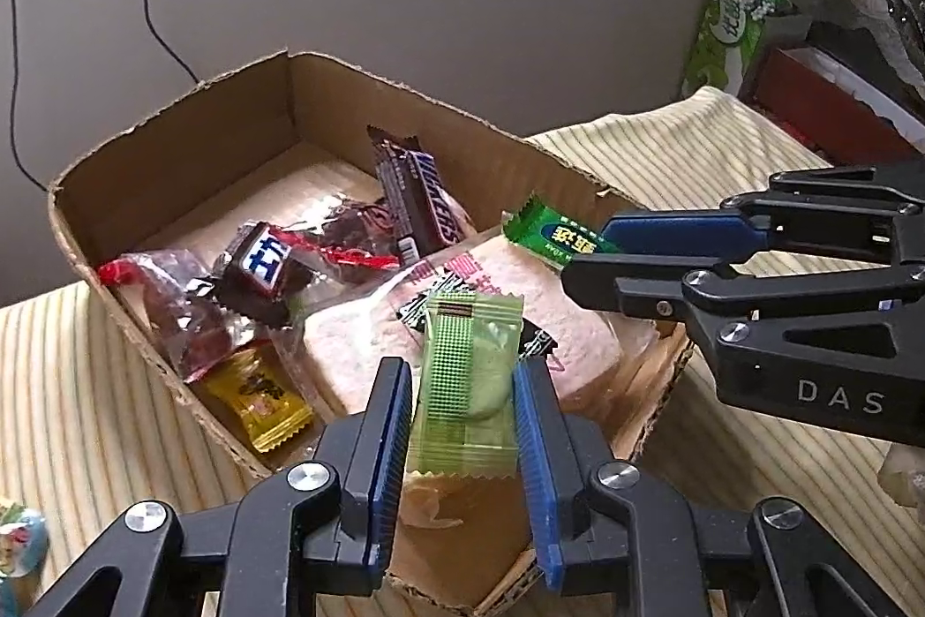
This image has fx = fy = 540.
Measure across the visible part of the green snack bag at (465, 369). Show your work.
Actual span ≈ 4.3 cm
Opposite edges: (461, 474), (469, 292)
Apparent span = sqrt((469 - 461)^2 + (474 - 292)^2) = 182 px
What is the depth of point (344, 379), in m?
0.18
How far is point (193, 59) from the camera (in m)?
0.48
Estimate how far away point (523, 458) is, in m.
0.10
